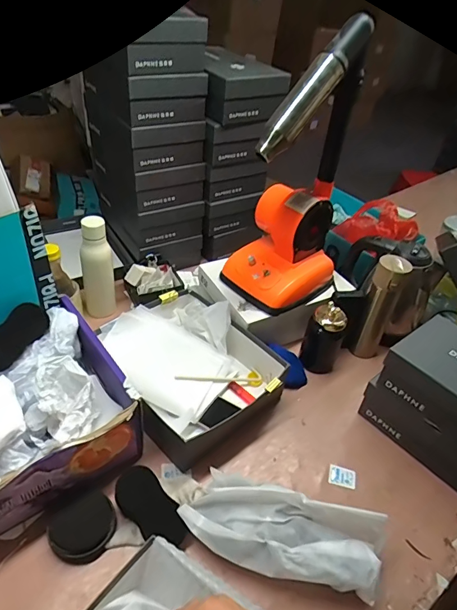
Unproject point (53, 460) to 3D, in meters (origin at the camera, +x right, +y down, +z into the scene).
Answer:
(-0.245, 0.218, 0.594)

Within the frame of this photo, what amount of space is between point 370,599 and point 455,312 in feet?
2.270

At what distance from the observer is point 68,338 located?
0.736 meters

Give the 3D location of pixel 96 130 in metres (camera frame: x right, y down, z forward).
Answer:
(-0.325, -0.432, 1.052)

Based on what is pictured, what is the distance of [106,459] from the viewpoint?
677 mm

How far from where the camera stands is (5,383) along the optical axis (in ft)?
2.061

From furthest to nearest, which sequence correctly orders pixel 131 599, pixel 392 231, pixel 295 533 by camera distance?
pixel 392 231, pixel 295 533, pixel 131 599

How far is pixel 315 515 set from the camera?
625 mm

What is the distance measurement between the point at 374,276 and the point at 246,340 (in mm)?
289

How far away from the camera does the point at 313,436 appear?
78.9 centimetres

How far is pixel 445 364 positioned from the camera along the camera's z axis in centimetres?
72.8

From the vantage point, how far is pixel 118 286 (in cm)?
101.8

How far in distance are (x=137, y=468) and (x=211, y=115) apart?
72.6 cm

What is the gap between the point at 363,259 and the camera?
1011mm

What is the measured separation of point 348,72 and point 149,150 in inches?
17.06

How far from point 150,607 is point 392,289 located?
25.97 inches

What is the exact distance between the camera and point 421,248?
2.996ft

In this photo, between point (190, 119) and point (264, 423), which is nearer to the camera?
point (264, 423)

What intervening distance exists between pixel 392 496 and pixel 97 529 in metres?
0.478

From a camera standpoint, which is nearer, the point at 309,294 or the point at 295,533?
the point at 295,533

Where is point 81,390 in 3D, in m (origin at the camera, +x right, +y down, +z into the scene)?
(-0.226, 0.132, 0.654)

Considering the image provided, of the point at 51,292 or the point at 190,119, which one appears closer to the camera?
the point at 51,292

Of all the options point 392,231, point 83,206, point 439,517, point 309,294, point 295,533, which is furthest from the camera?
point 83,206
